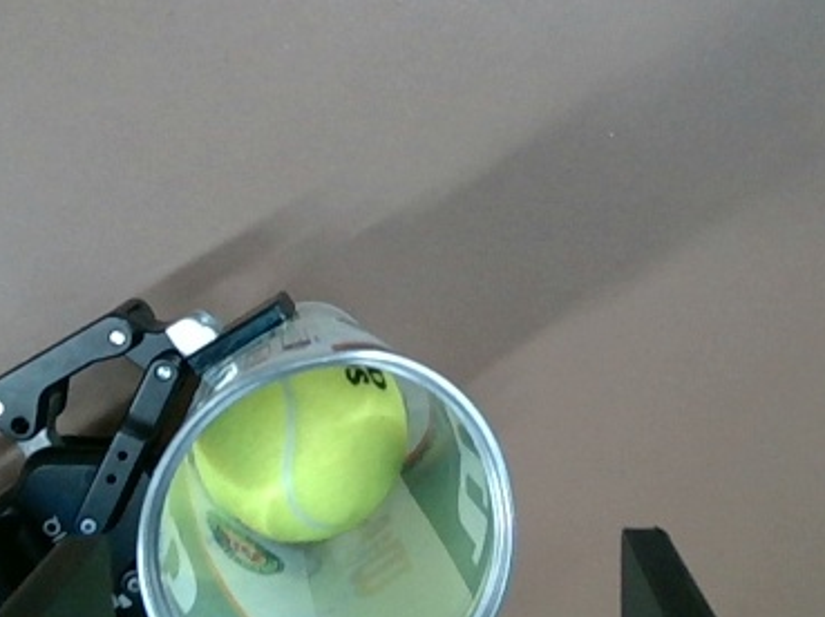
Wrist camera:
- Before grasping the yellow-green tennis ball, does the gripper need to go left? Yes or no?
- Yes
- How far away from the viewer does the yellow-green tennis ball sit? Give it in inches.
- 9.5 inches
